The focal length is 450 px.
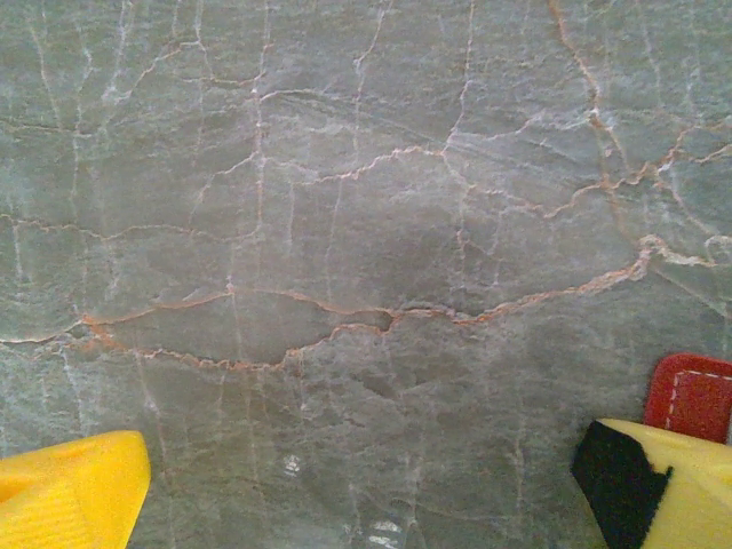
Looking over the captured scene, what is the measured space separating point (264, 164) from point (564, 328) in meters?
0.074

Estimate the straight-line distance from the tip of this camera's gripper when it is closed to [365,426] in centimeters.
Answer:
0.5

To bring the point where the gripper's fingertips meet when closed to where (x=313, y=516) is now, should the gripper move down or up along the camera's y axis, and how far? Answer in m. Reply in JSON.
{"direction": "down", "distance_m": 0.019}

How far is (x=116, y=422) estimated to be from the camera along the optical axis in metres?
0.106

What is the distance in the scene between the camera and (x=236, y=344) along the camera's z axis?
10.2 centimetres

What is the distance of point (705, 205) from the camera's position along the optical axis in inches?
3.51

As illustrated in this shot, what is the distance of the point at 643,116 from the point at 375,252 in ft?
0.200

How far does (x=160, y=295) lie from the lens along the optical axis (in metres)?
0.104

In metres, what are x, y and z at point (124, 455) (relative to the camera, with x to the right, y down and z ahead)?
(-0.045, 0.034, 0.085)

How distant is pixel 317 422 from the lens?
3.93 inches

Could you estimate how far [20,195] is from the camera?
0.358 ft

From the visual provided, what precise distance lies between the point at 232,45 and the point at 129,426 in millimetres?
92

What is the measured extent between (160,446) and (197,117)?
0.253 ft

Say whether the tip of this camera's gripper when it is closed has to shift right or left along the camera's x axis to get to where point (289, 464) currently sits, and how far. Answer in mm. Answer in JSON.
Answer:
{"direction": "left", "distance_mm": 17}

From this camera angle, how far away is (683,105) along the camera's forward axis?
90mm

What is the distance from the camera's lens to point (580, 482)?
92mm

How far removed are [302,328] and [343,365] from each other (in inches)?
0.48

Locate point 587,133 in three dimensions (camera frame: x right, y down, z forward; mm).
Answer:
(47, -29, 92)

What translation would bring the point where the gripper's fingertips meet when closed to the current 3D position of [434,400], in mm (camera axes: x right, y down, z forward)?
(15, -8, 3)

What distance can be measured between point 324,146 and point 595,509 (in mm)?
95

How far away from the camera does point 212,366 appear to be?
10.3 cm

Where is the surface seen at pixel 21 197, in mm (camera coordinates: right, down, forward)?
(-83, -19, 109)
